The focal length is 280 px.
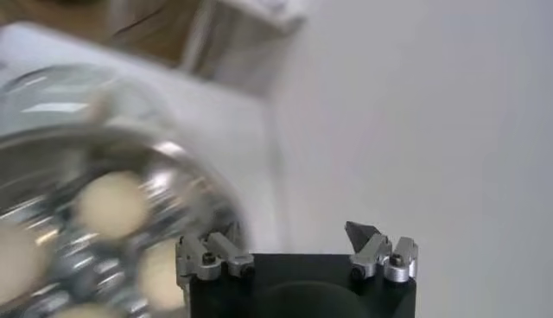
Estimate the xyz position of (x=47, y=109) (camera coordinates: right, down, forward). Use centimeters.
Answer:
(-43.2, -9.4, 52.0)

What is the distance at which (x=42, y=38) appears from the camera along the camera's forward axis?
23.58 inches

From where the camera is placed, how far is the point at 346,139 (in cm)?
51.0

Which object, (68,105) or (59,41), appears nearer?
(68,105)

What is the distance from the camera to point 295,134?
67.6 cm

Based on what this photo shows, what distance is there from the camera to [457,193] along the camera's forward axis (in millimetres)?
313

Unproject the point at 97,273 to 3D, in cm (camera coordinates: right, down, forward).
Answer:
(-19.7, 12.2, 30.2)

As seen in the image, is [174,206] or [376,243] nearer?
[376,243]

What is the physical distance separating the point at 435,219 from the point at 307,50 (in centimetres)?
52.6

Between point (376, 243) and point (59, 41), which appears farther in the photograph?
point (59, 41)

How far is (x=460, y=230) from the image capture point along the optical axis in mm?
302

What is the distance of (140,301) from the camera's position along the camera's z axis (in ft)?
1.00

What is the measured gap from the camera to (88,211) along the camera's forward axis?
31.0 cm

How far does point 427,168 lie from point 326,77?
0.33 m

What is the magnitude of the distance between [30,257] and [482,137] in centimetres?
46.2

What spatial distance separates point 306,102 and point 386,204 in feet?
1.11

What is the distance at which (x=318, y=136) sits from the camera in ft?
1.94

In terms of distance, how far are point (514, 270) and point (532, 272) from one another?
0.01 meters

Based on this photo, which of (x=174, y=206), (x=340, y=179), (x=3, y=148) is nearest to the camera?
(x=3, y=148)

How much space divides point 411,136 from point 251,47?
81.0 cm

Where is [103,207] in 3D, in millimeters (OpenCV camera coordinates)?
(-196, 53, 311)

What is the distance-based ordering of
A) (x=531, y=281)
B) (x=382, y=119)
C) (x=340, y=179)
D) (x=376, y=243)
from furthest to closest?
(x=340, y=179)
(x=382, y=119)
(x=531, y=281)
(x=376, y=243)

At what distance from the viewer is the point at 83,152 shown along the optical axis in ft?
1.10
